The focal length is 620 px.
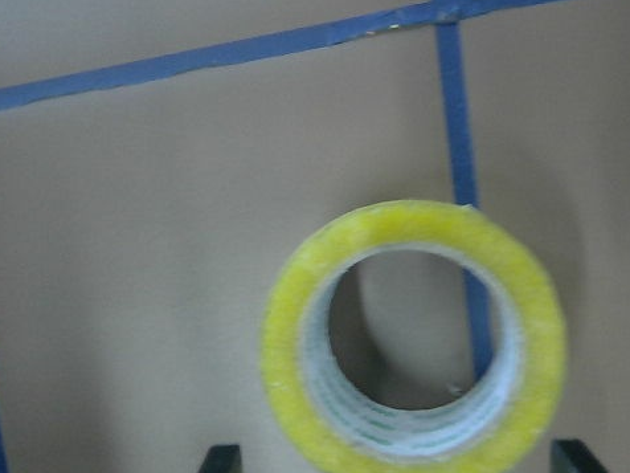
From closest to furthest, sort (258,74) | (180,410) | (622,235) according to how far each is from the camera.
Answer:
(622,235)
(258,74)
(180,410)

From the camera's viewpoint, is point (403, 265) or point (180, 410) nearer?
point (403, 265)

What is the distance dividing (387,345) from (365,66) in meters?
0.120

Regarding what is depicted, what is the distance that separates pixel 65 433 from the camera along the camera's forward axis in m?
0.301

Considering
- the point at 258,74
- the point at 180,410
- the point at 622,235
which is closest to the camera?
the point at 622,235

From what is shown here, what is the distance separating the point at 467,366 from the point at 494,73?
0.407ft

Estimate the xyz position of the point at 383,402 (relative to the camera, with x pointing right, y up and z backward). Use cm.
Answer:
(3.0, -7.4, -27.2)

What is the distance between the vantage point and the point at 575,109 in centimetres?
24.6

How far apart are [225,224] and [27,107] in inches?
4.22

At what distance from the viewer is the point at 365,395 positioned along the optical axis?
27.2 centimetres

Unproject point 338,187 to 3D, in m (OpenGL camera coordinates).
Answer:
(0.010, 0.021, -0.267)

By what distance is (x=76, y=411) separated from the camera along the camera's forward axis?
299 mm

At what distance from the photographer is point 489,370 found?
259 millimetres

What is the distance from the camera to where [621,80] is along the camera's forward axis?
9.52 inches

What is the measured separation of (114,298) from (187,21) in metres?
0.129

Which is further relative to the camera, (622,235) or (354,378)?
(354,378)

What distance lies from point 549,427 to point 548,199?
0.321ft

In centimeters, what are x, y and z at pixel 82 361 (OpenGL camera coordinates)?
(-10.9, -5.9, -29.6)

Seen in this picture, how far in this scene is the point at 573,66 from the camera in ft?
0.803

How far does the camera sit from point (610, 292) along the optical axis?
0.250 meters

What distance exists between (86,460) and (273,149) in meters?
0.174

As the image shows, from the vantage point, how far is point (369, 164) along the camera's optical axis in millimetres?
263
